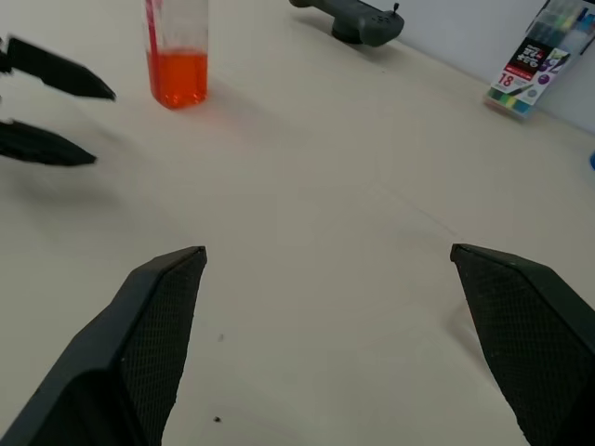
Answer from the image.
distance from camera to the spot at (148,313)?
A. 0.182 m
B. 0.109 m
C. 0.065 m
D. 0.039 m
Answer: C
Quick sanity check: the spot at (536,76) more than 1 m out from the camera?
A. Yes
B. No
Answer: B
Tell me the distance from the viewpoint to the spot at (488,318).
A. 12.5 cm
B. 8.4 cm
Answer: B
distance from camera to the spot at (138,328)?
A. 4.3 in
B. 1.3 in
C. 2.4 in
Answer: C
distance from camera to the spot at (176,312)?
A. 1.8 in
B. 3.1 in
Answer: B
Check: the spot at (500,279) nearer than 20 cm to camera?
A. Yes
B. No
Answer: A
